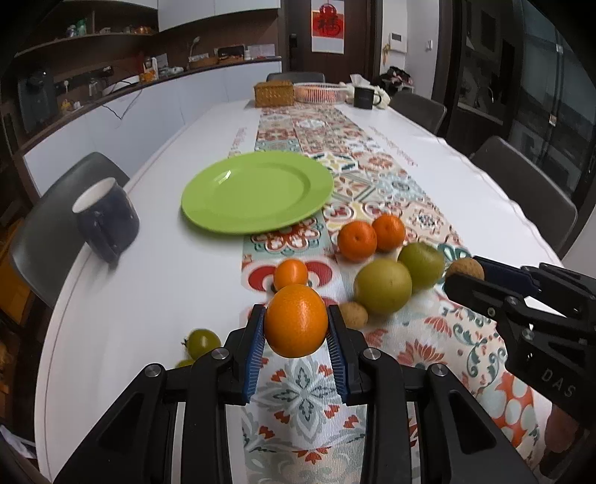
Question: Could you figure out which of pixel 298,285 and pixel 399,321 is farther away?
Answer: Pixel 399,321

Question: How much distance separates the camera from pixel 200,104?
Answer: 60.6 inches

Question: Roughly how much farther back than pixel 318,211 is pixel 203,73?
Answer: 41.2 inches

Question: Which has more distance from the camera: pixel 238,99 or pixel 422,196?
Answer: Pixel 238,99

